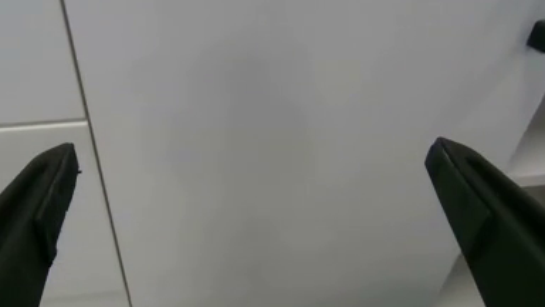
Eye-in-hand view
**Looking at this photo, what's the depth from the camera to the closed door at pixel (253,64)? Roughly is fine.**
0.35 meters

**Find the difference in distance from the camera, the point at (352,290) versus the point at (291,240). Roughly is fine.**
0.09 meters

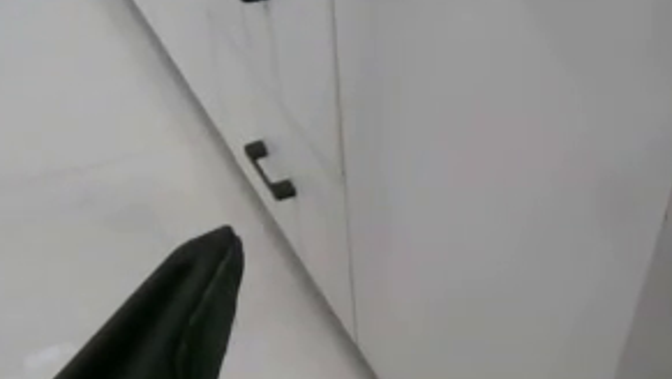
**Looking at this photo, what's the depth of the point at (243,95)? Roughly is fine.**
0.90 meters

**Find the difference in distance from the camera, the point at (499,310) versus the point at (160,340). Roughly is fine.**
0.33 meters

